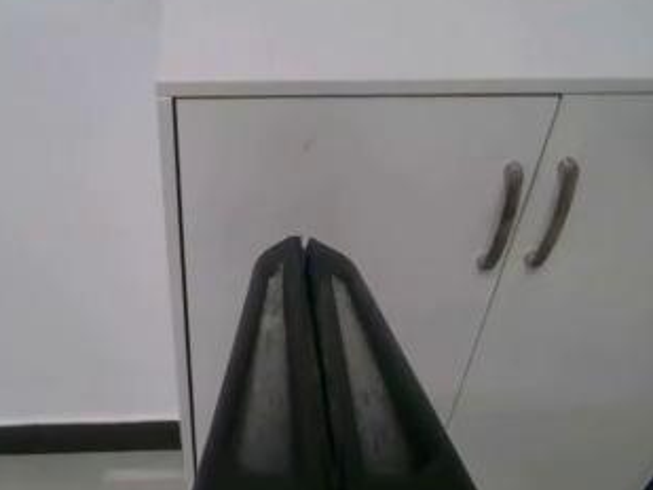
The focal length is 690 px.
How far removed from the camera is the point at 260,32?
41.2 centimetres

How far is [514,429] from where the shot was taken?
61.5 cm

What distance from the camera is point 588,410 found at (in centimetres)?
60.8

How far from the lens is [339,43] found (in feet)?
1.336

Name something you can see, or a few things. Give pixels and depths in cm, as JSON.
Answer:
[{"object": "cabinet", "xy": [356, 178], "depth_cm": 41.4}]

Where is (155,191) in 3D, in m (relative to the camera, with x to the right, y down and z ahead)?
(-0.171, -0.053, 0.684)

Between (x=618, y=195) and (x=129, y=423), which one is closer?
(x=618, y=195)

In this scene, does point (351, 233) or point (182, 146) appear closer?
point (182, 146)

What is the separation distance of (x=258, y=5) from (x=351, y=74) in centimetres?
10.9

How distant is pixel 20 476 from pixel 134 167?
49.9 cm

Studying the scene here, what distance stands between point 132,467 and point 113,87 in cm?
54.4

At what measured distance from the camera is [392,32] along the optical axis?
16.86 inches

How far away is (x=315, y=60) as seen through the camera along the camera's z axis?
1.266 feet

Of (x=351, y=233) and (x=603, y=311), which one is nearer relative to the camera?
(x=351, y=233)

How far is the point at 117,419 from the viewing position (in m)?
0.902

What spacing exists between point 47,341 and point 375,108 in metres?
0.575

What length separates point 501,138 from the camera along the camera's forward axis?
1.366ft

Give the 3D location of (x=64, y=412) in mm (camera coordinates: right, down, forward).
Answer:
(-347, 222, 881)
